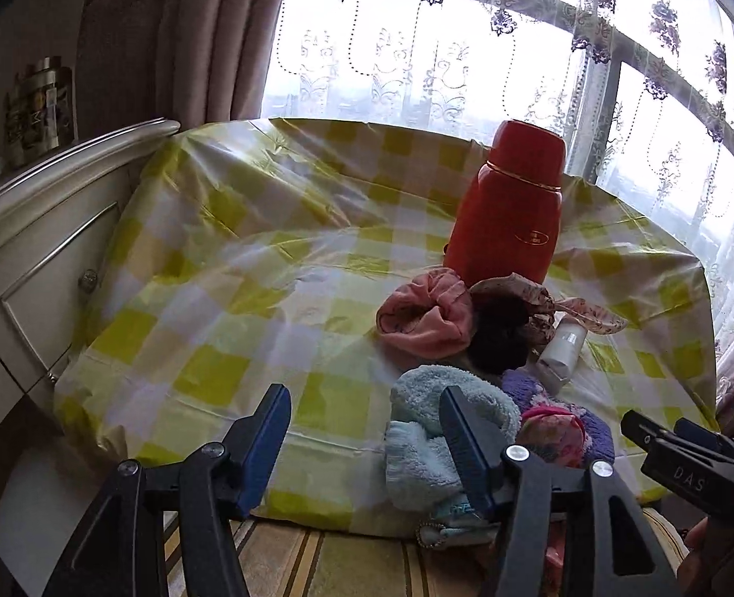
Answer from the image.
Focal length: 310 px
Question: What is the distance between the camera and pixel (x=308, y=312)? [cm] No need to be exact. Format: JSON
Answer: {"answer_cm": 33}

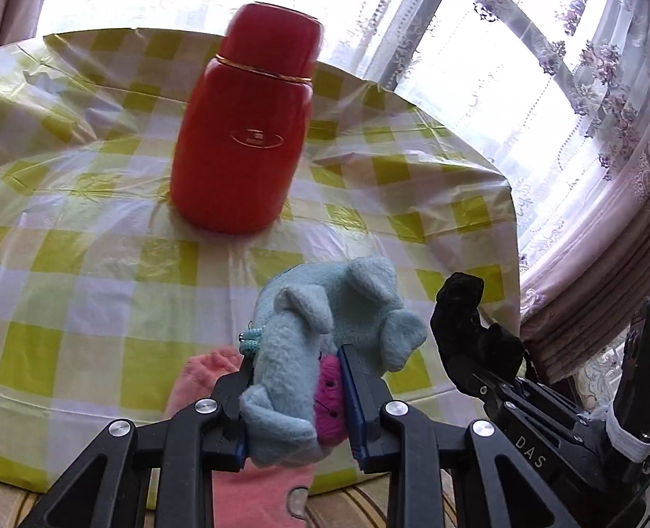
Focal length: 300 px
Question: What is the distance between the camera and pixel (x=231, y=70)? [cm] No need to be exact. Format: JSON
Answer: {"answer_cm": 20}

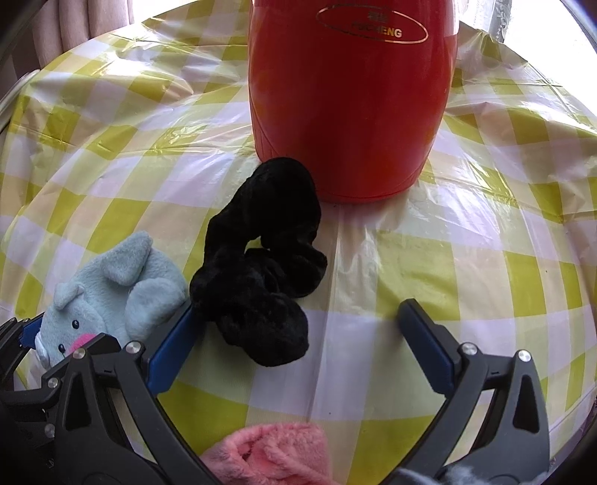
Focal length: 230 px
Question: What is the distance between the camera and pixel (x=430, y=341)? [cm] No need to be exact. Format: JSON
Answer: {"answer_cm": 7}

